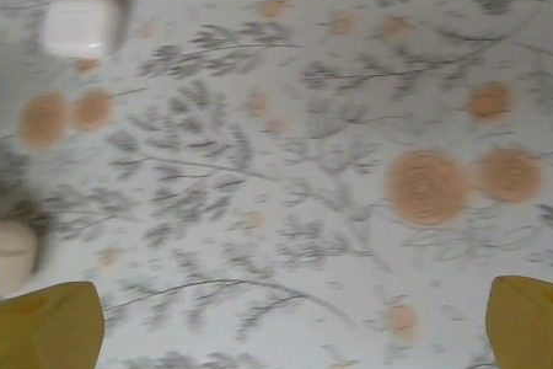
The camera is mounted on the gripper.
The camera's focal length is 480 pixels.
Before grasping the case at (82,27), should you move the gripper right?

no

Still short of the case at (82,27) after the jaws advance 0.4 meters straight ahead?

no

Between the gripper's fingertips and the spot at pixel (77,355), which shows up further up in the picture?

the gripper's fingertips

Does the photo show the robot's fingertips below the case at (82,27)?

yes

